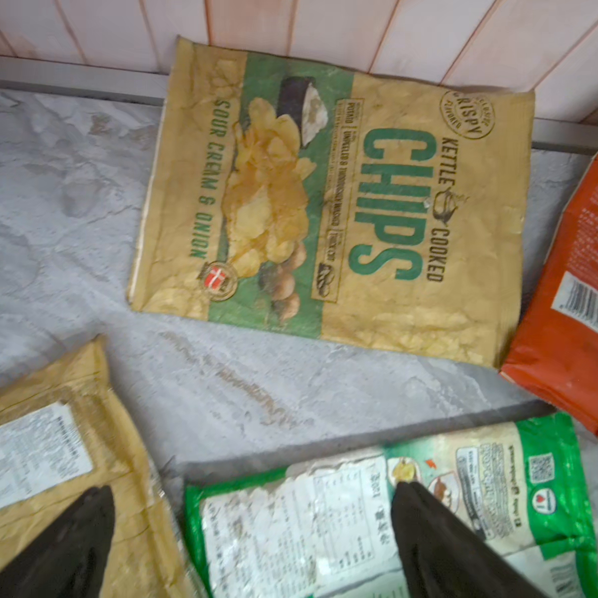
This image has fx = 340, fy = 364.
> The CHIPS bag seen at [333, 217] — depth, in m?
0.27 m
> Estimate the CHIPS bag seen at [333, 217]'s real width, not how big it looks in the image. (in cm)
20 cm
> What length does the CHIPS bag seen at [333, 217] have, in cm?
29 cm
